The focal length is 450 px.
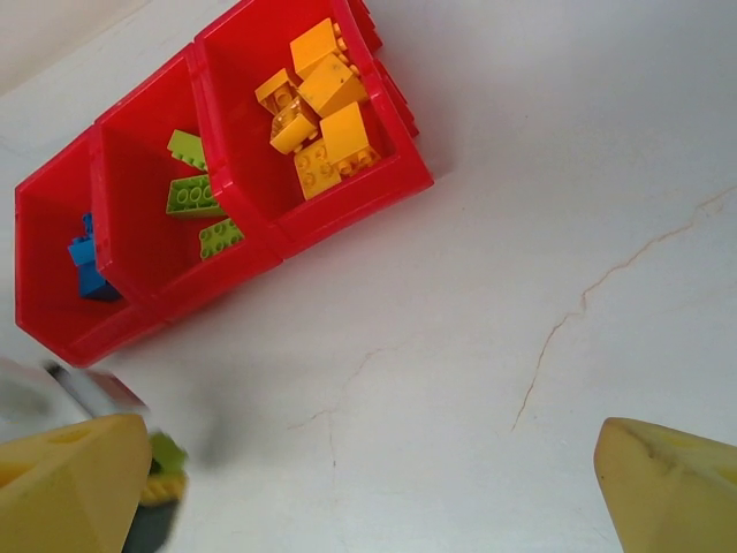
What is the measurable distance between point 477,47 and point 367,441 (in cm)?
28.5

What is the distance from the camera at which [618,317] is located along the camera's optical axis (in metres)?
0.247

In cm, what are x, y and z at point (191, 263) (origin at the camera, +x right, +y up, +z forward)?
(-15.6, 1.2, 40.3)

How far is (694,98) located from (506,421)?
0.212 m

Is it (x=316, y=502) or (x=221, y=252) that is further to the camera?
(x=221, y=252)

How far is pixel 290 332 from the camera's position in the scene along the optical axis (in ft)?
1.133

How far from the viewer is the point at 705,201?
0.240m

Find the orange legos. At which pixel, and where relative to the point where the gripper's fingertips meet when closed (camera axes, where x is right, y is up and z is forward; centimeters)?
[313, 108], offset (-4.0, 15.7, 23.9)

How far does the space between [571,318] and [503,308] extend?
39 mm

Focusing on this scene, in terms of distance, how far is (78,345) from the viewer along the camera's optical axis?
394mm

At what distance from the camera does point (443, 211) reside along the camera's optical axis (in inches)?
12.11

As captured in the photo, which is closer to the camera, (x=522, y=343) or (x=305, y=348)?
(x=522, y=343)

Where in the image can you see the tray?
(346, 213)

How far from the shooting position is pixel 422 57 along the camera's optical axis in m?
0.342

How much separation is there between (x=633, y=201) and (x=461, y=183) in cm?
10.4

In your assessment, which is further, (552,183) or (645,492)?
(552,183)

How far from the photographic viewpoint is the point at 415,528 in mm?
274

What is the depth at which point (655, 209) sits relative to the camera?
9.83 inches

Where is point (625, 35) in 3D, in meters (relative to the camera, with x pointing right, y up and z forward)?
(0.160, 0.149, 0.276)
